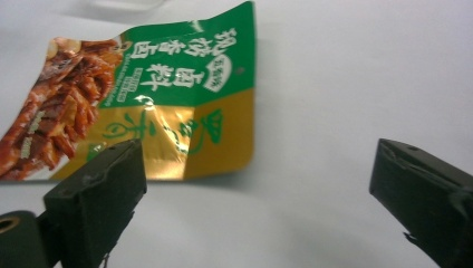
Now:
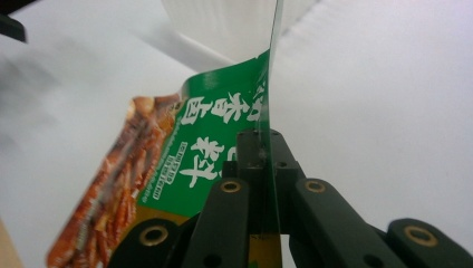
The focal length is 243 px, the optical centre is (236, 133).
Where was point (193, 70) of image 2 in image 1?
[110, 22]
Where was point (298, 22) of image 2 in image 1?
out of view
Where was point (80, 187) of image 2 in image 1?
[11, 122]
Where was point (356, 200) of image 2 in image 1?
hidden
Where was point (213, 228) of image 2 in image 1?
on the gripper
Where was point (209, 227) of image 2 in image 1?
on the gripper
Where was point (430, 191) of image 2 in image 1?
[305, 41]
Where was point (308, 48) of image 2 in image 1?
out of view
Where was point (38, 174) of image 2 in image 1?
out of view
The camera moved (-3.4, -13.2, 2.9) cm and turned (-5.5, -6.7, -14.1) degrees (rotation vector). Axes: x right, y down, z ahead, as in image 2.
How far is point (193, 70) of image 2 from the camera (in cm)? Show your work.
In image 1: (110, 22)
Lens distortion: small
Corrected for the turn = (110, 22) rotated by (5.5, 6.7, 14.1) degrees = (171, -26)
Disparity in y = -26 - 70 = -96 px
Pixels from centre = -26 - 133 = -159 px
Depth = (focal length × move down - pixels from centre × move ahead) / disparity = (243 × (-13.2) - (-159) × 2.9) / (-96) = (-3207.6 - (-461.1)) / (-96) = -2746.5 / (-96) = 28.6 cm
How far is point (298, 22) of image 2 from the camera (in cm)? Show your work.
In image 1: out of view, so can't triangulate
Estimated depth ≈ 29.9 cm
